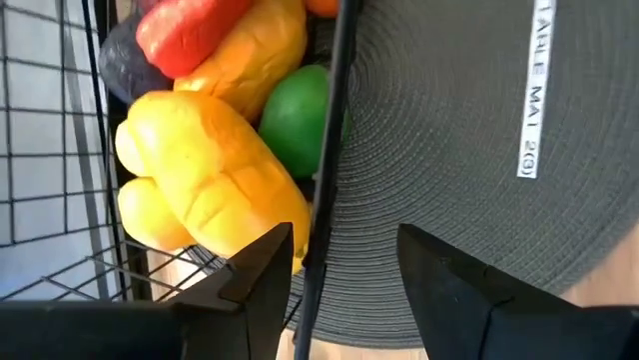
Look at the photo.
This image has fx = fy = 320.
1. Do you know how far the fingertips are from the red chili at (x=180, y=28)?
I estimate 131 millimeters.
2. sideways move needed to align with the orange mango at (x=254, y=52)?
Best guess: 46 millimeters to the left.
3. How would you describe where the green fruit at (x=298, y=122) is, relative to the fingers, on all three gripper axes?
Looks like 23 millimeters to the left, 27 millimeters up and 77 millimeters forward.
4. How much should the claw move across and up or down to aim at the yellow lemon at (x=205, y=185)?
Translate 65 millimeters to the left and 3 millimeters up.
5. Distance the end effector must still advance to draw level with the orange mango at (x=254, y=52)?
Roughly 84 millimeters ahead of the tips.
